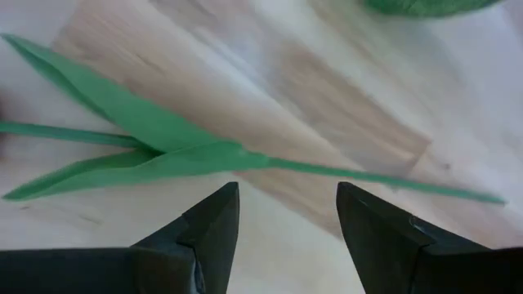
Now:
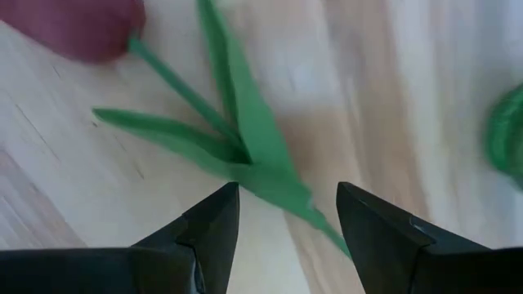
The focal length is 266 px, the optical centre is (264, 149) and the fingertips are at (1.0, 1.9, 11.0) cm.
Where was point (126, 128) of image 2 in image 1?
[46, 193]
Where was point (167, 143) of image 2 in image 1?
[88, 182]
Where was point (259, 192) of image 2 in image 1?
[189, 171]
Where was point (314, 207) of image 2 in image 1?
[247, 151]
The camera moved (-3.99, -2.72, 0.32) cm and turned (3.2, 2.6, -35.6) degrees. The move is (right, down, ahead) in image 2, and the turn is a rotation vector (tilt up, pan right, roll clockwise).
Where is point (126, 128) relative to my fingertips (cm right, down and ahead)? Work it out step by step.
Match in image 1: (46, 193)
Lens distortion: small
With the camera's turn undone = (46, 193) rotated by (-3.2, -2.6, 35.6) degrees = (38, 65)
Parallax in x = 38 - 126 = -88 px
Pixels from centre = 38 - 264 = -226 px
Depth = (focal length · move right - pixels from centre · move ahead) / parallax = (266 · (-3.99) - (-226) · 0.32) / (-88) = (-1061.34 - (-72.32)) / (-88) = -989.02 / (-88) = 11.2 cm
Right of the camera = (x - centre x) · depth / focal length = (126 - 264) · 11.2 / 266 = -5.8 cm
Down from the camera = (y - centre y) · depth / focal length = (128 - 149) · 11.2 / 266 = -0.9 cm
From the fingertips = (right, down, depth) - fingertips = (-5.8, -0.9, 11.2) - (1.0, 1.9, 11.0) = (-6.8, -2.8, 0.2) cm
Would the fingertips close on that exact spot? no
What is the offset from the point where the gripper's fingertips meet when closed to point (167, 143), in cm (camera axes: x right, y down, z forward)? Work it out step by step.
Match in image 1: (88, 182)
Lens distortion: small
With the camera's turn undone = (88, 182) rotated by (-3.2, -2.6, 35.6) degrees = (81, 82)
Parallax in x = 81 - 167 = -86 px
Pixels from centre = 81 - 264 = -183 px
Depth = (focal length · move right - pixels from centre · move ahead) / parallax = (266 · (-3.99) - (-183) · 0.32) / (-86) = (-1061.34 - (-58.56)) / (-86) = -1002.78 / (-86) = 11.7 cm
Right of the camera = (x - centre x) · depth / focal length = (167 - 264) · 11.7 / 266 = -4.3 cm
Down from the camera = (y - centre y) · depth / focal length = (143 - 149) · 11.7 / 266 = -0.3 cm
From the fingertips = (right, down, depth) - fingertips = (-4.3, -0.3, 11.7) - (1.0, 1.9, 11.0) = (-5.3, -2.2, 0.7) cm
Would the fingertips close on that exact spot? no
